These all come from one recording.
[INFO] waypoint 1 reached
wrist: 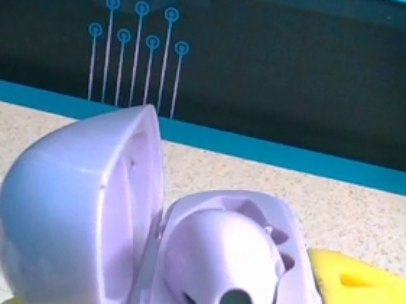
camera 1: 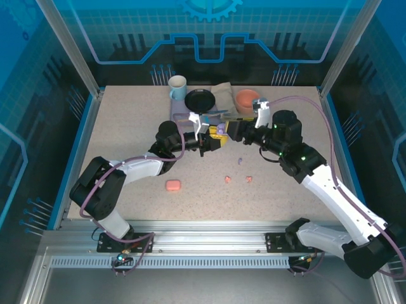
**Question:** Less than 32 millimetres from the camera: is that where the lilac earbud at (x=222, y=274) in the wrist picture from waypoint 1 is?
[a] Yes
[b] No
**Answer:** [b] No

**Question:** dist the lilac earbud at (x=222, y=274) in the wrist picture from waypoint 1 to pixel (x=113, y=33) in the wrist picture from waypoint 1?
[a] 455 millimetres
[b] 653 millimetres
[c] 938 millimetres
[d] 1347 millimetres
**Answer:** [b] 653 millimetres

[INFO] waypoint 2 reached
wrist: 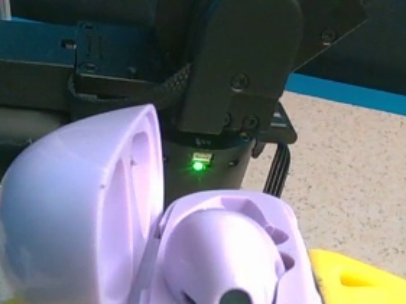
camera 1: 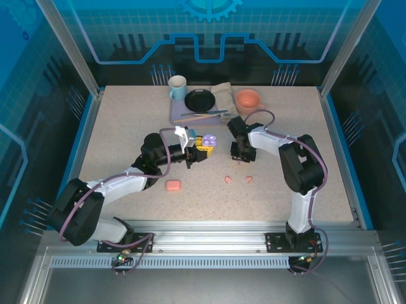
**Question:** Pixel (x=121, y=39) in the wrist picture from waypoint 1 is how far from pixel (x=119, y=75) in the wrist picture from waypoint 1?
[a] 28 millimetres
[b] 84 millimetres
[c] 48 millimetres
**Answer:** [c] 48 millimetres

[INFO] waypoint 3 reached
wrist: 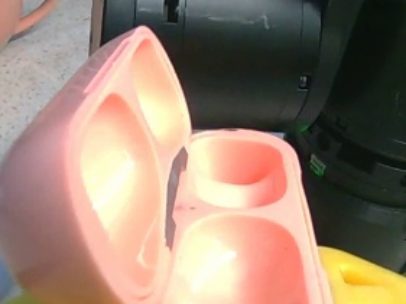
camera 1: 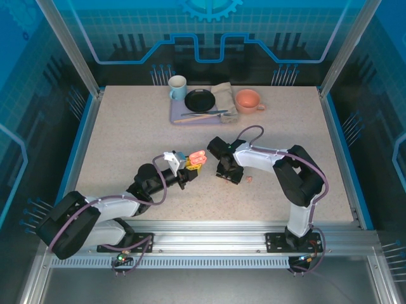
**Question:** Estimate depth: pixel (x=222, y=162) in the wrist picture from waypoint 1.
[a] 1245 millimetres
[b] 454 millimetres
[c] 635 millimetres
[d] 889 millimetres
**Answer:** [c] 635 millimetres

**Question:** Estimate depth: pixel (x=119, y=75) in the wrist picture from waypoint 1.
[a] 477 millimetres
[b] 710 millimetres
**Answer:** [b] 710 millimetres

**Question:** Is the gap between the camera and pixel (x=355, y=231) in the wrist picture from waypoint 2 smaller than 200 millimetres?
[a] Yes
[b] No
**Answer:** [b] No

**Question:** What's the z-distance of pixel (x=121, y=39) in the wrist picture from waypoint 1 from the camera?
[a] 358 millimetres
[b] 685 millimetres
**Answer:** [b] 685 millimetres

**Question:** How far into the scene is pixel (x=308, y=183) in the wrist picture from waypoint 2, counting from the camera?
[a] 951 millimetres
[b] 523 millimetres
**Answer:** [b] 523 millimetres

